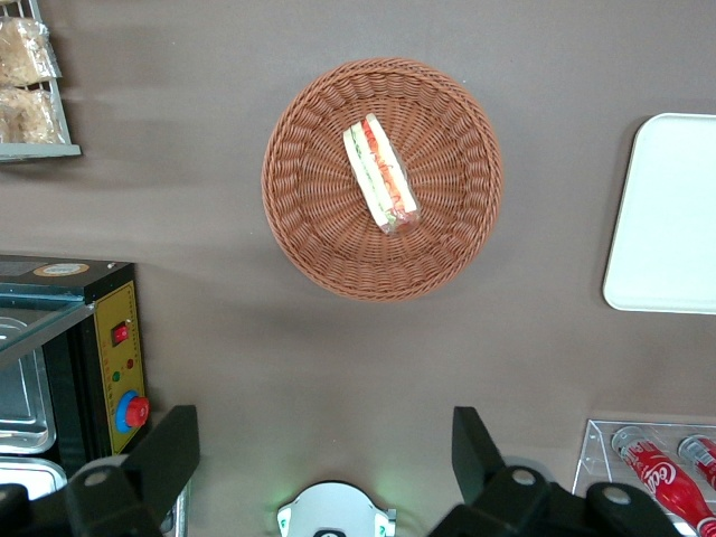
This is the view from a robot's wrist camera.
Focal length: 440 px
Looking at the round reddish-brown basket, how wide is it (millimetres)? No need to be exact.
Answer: 290
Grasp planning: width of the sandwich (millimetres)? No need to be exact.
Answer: 52
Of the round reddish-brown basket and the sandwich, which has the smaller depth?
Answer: sandwich
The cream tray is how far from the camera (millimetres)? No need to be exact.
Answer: 583
